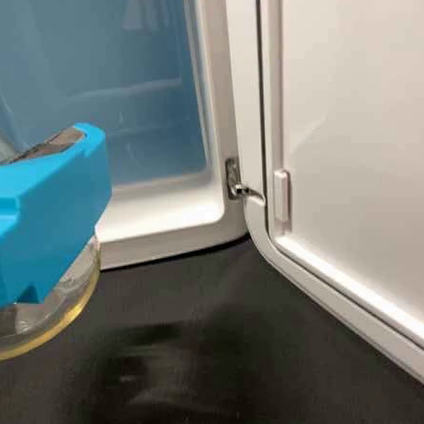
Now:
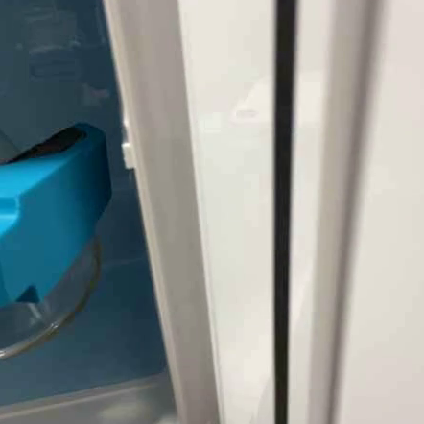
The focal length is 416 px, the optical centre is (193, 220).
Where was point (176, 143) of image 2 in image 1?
out of view
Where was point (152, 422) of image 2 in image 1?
[198, 189]
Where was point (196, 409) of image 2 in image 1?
[224, 135]
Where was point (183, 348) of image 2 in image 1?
[218, 93]
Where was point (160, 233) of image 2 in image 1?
[207, 18]
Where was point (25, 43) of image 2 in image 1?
out of view
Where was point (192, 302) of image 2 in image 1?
[222, 61]
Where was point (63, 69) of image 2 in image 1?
out of view
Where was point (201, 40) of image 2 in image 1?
out of view
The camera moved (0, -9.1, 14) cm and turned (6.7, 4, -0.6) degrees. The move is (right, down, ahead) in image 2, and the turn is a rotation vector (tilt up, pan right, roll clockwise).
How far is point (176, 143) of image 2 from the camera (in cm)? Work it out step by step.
Match in image 1: out of view, so can't triangulate
Depth by eye ≈ 10.1 cm
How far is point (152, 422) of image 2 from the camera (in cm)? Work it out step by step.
Match in image 1: (198, 189)
Lens distortion: small
Without the rotation = (198, 189) rotated by (-6.7, -4, 0.6) degrees = (169, 238)
Parallax in y = 238 - 422 = -184 px
Pixels from centre = 238 - 220 = 18 px
Depth = (focal length * move down - pixels from centre * move ahead) / parallax = (416 * (-9.1) - 18 * 14) / (-184) = (-3785.6 - 252) / (-184) = -4037.6 / (-184) = 21.9 cm
